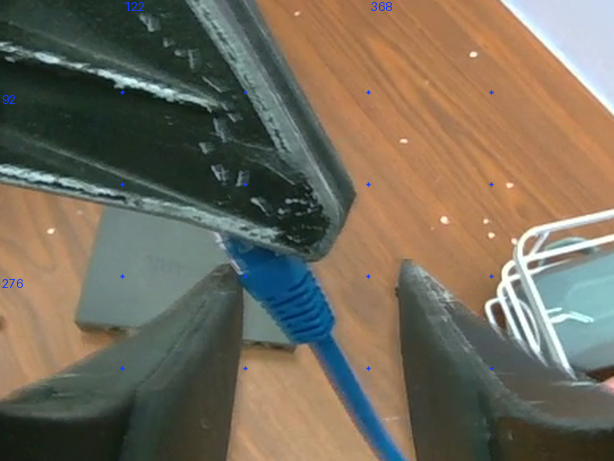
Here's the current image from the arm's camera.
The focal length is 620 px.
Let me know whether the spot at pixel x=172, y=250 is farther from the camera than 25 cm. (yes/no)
Yes.
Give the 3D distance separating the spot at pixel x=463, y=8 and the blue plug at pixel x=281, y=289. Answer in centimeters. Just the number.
58.5
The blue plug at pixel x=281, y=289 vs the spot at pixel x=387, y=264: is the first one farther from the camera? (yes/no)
No.
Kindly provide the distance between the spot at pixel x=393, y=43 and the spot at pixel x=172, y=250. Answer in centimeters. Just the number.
30.8
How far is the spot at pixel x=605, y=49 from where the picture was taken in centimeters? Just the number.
58.4
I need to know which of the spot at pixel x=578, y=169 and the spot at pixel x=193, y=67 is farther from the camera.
spot at pixel x=578, y=169
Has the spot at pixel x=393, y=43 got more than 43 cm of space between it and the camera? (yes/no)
Yes.
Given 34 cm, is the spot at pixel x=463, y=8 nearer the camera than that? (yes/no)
No.
